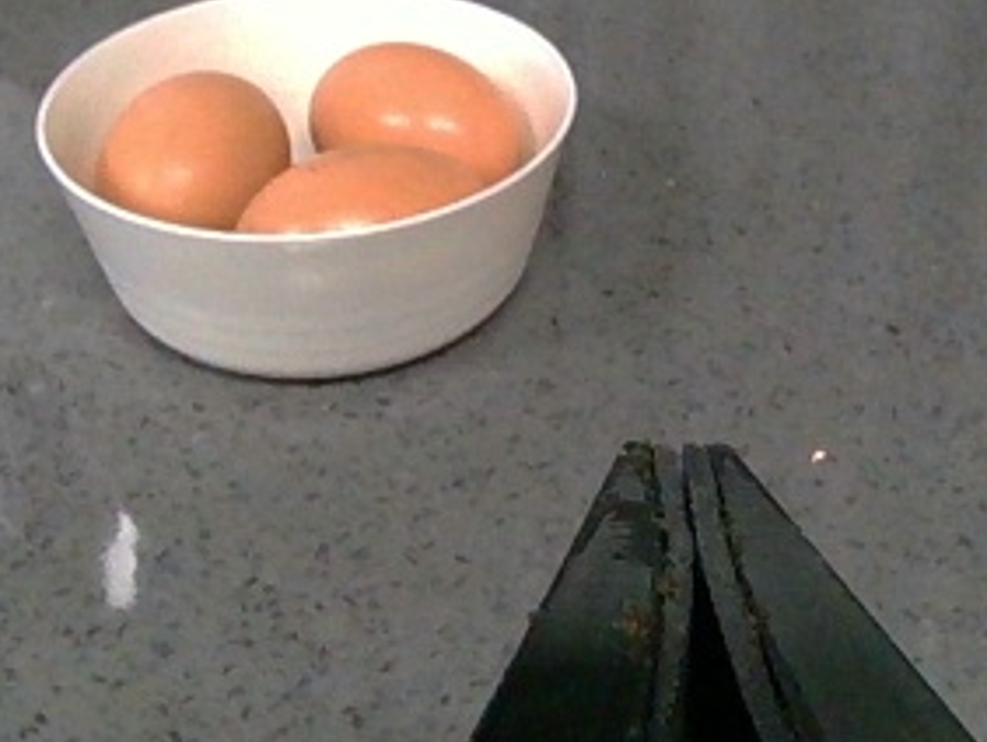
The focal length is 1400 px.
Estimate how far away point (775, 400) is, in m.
0.296
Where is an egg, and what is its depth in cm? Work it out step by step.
Position in the image: (393, 92)
Edges: (315, 84), (527, 129)
Apparent size = √((527 − 315)² + (129 − 84)²) = 217 px
Real size ≈ 5.3 cm
Depth = focal length × real size ÷ apparent size = 1400 × 5.3 ÷ 217 = 34.2 cm
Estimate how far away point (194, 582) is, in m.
0.251
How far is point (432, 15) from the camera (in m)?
0.355
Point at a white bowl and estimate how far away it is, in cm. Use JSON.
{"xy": [344, 302], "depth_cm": 27.8}
